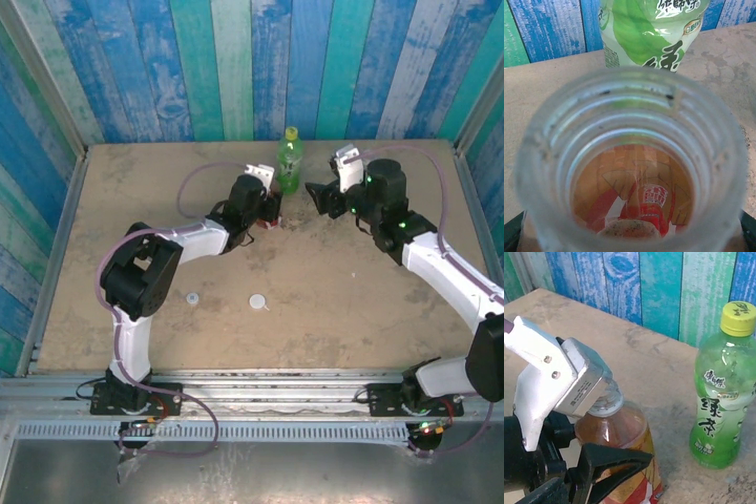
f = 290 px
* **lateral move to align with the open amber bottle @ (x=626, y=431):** left: 3.9cm
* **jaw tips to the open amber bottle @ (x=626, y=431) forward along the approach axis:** 12.9cm
